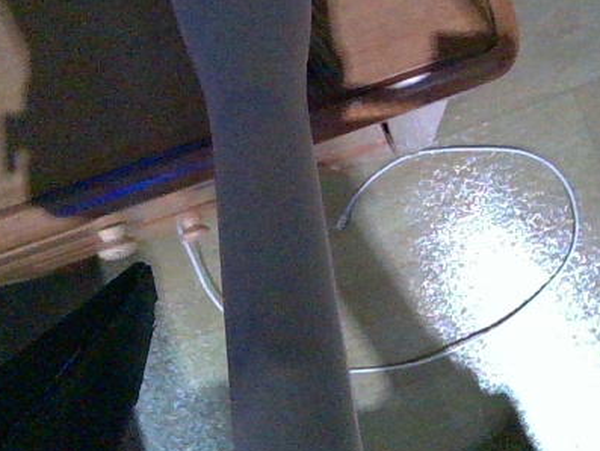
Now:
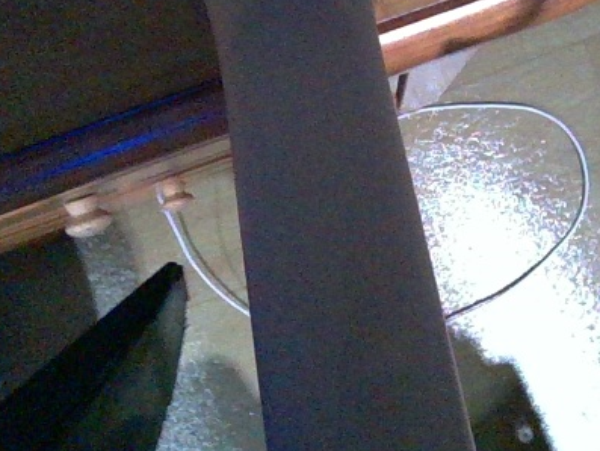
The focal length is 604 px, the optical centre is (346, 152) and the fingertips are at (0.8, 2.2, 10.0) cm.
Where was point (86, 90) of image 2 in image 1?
[124, 141]
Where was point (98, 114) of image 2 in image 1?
[130, 159]
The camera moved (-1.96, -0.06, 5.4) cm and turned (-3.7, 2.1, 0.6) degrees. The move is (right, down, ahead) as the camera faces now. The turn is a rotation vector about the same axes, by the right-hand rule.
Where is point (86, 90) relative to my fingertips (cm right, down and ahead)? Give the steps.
In image 1: (124, 141)
Lens distortion: small, but the shift is too small to rely on once the turn is undone
Estimated depth ≈ 16.2 cm
Right of the camera = (x - centre x) · depth / focal length = (86 - 346) · 16.2 / 604 = -7.0 cm
Down from the camera = (y - centre y) · depth / focal length = (90 - 152) · 16.2 / 604 = -1.7 cm
From the fingertips = (right, down, depth) - fingertips = (-7.0, -1.7, 16.2) - (0.8, 2.2, 10.0) = (-7.8, -3.9, 6.2) cm
Between the fingers? no
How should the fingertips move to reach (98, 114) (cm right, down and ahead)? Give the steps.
In image 1: (130, 159)
Lens distortion: small
Corrected for the turn = (130, 159) rotated by (3.7, -2.1, -0.6) degrees = (104, 122)
Parallax in y = 122 - 114 = 8 px, too small to triangulate
Estimated depth ≈ 16.1 cm
Right of the camera = (x - centre x) · depth / focal length = (98 - 346) · 16.1 / 604 = -6.6 cm
Down from the camera = (y - centre y) · depth / focal length = (114 - 152) · 16.1 / 604 = -1.0 cm
From the fingertips = (right, down, depth) - fingertips = (-6.6, -1.0, 16.1) - (0.8, 2.2, 10.0) = (-7.4, -3.2, 6.1) cm
Between the fingers? no
